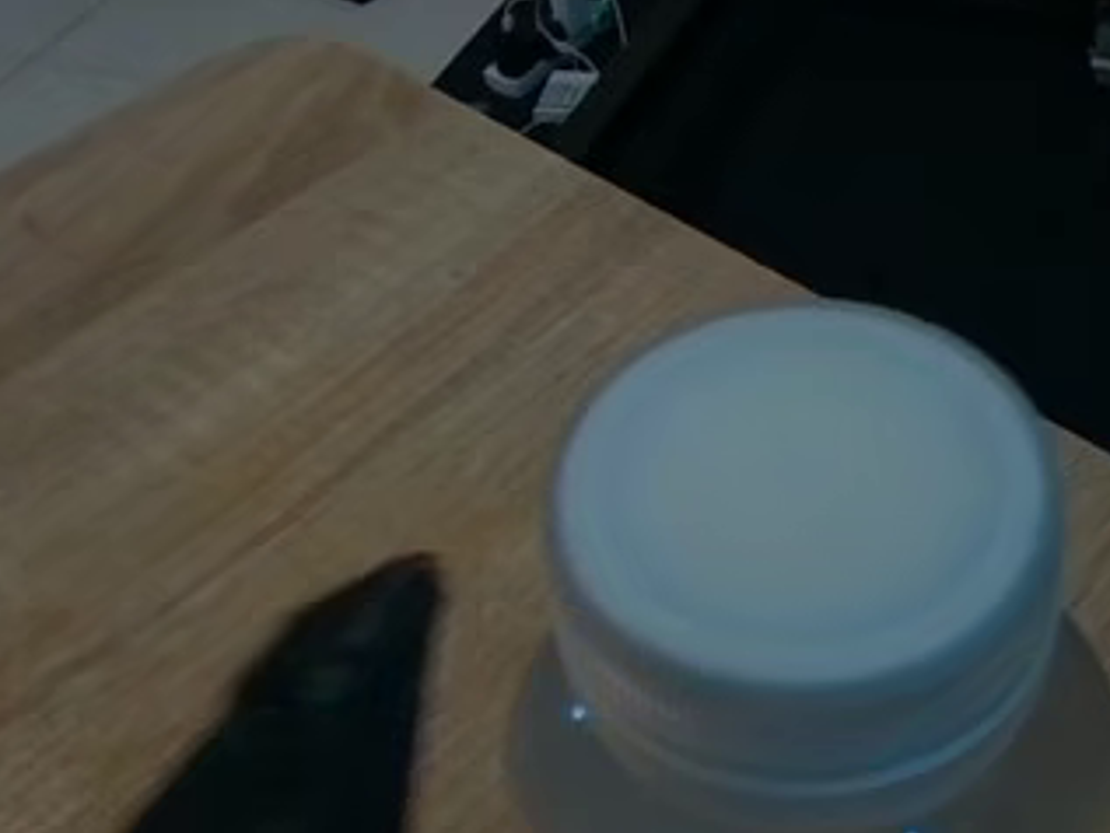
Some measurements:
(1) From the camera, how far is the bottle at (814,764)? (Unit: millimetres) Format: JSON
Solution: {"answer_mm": 89}
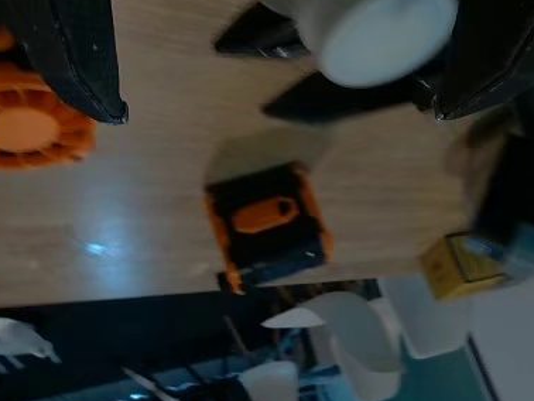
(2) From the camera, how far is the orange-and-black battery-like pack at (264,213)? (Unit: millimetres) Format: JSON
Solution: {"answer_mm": 419}
